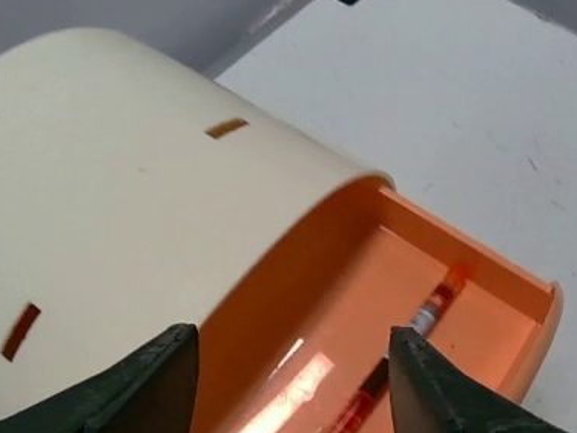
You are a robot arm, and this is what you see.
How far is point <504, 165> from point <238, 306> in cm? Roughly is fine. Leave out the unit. 38
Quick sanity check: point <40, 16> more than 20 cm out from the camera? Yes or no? Yes.
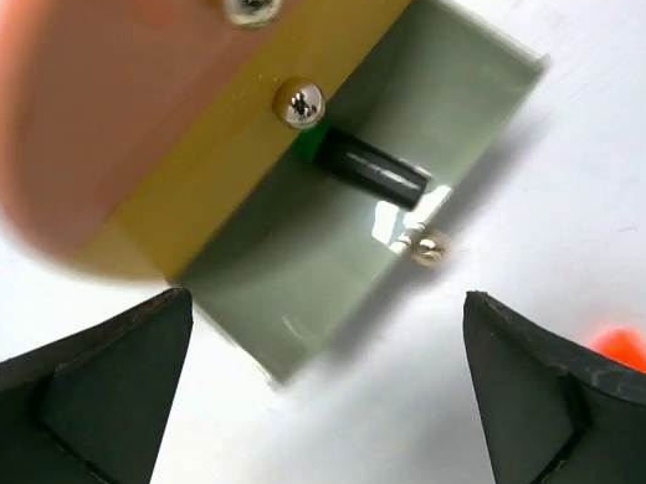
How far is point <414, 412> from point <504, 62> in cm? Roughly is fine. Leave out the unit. 22
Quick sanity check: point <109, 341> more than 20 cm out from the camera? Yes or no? No.
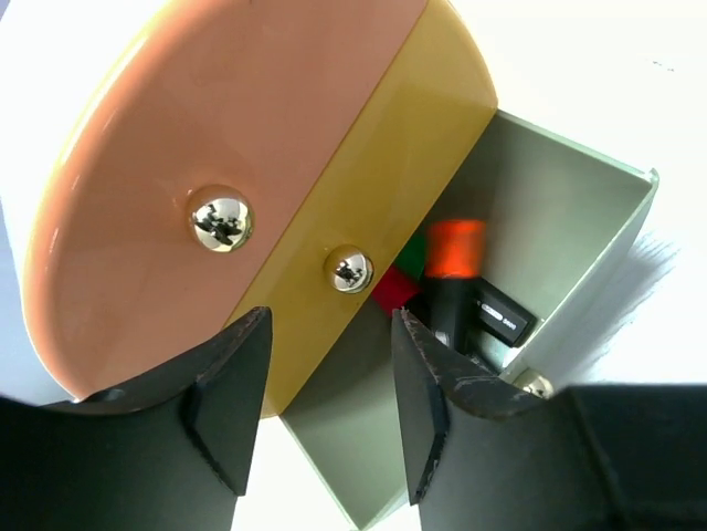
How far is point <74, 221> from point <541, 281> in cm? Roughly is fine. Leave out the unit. 25
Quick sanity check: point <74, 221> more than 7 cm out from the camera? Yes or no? Yes.
